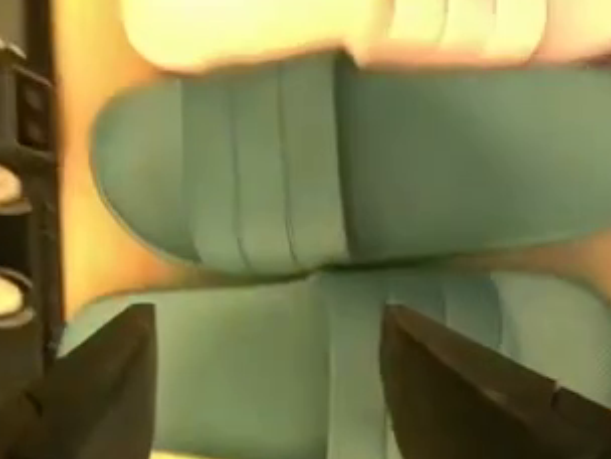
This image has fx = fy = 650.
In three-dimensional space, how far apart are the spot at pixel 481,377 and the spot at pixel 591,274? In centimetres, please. 27.6 centimetres
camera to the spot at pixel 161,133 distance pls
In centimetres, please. 30.8 centimetres
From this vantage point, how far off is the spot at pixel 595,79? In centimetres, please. 30.6 centimetres
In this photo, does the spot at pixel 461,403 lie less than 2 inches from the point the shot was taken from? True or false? false
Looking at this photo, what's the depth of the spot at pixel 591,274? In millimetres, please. 331 millimetres
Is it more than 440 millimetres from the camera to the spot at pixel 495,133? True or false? false
